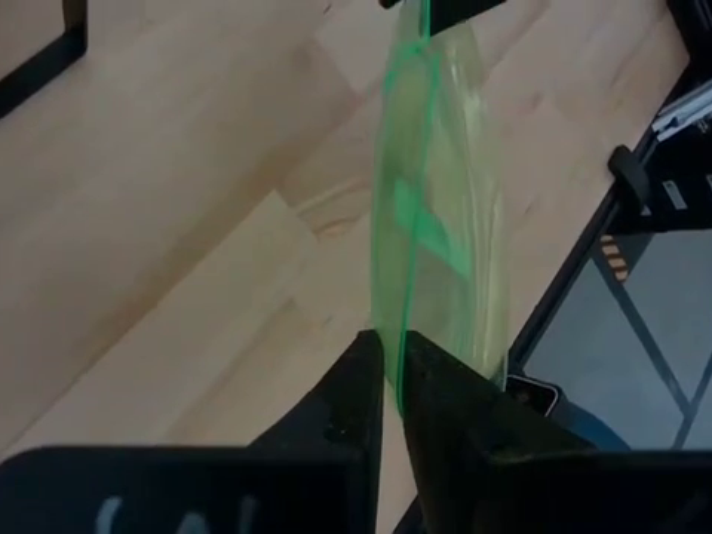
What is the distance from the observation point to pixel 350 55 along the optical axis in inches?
11.23

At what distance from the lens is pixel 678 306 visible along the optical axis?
215.8 centimetres

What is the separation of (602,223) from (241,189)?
0.321 meters

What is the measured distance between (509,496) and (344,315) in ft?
0.769

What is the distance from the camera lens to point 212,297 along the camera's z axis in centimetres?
24.3

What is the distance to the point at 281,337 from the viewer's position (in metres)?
0.263

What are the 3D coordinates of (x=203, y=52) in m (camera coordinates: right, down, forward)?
(-0.077, -0.108, 0.241)

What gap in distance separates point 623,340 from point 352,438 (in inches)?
85.15

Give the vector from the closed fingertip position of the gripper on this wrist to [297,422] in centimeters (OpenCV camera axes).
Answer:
(-1.7, 0.1, -4.5)

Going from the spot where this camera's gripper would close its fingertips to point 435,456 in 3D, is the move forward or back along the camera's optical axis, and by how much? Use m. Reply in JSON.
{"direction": "back", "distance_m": 0.034}

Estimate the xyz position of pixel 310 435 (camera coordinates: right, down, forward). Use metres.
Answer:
(-0.006, 0.021, 0.060)

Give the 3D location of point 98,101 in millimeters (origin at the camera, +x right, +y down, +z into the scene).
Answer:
(-117, -75, 216)

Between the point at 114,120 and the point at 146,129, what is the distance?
14 millimetres

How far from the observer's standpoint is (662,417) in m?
2.071

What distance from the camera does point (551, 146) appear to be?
37.9cm

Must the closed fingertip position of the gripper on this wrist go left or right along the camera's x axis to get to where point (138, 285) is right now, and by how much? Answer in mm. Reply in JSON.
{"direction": "left", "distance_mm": 112}

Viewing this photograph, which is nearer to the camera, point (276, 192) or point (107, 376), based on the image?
point (107, 376)

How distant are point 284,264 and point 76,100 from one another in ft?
0.406

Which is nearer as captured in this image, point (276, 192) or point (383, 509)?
point (276, 192)

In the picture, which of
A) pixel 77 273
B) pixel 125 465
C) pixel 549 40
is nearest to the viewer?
pixel 125 465

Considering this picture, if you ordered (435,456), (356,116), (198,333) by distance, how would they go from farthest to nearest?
(356,116), (198,333), (435,456)

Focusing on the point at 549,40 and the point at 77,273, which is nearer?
the point at 77,273

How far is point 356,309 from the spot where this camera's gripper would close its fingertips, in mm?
179

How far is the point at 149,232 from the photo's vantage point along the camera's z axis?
0.227m

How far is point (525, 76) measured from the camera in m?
0.364

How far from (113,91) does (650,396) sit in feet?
7.683

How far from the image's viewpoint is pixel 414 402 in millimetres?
86
